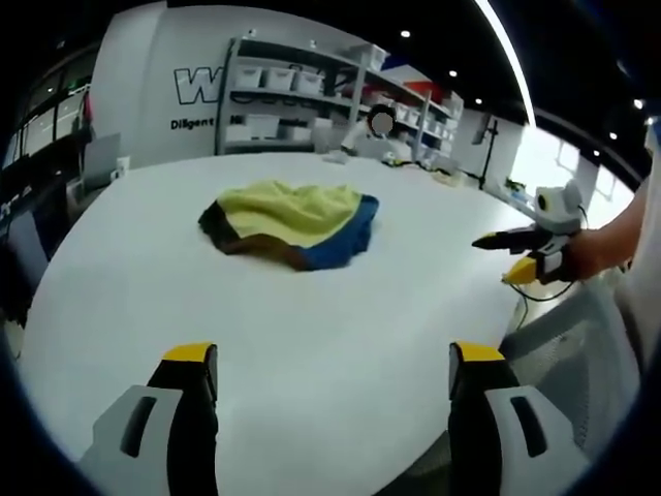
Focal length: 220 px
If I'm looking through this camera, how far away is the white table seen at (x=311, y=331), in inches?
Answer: 8 inches
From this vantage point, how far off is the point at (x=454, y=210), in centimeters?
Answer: 73 centimeters
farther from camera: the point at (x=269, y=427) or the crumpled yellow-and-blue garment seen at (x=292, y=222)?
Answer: the crumpled yellow-and-blue garment seen at (x=292, y=222)
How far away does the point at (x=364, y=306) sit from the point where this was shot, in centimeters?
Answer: 26 centimeters
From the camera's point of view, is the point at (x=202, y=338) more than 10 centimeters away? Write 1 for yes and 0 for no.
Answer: 1
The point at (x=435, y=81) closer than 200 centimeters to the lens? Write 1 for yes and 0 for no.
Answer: 0
